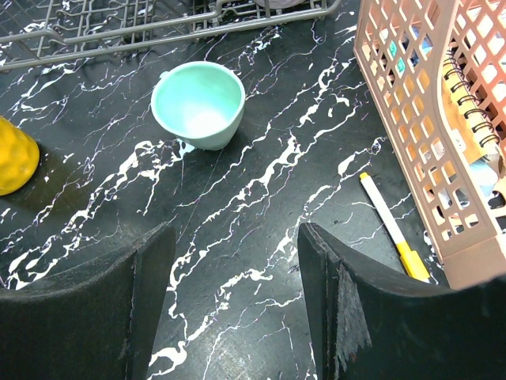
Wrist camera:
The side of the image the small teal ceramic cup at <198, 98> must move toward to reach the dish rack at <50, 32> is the left.
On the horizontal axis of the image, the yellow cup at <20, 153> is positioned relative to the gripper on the left.
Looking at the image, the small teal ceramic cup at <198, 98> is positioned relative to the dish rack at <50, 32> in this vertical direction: down.
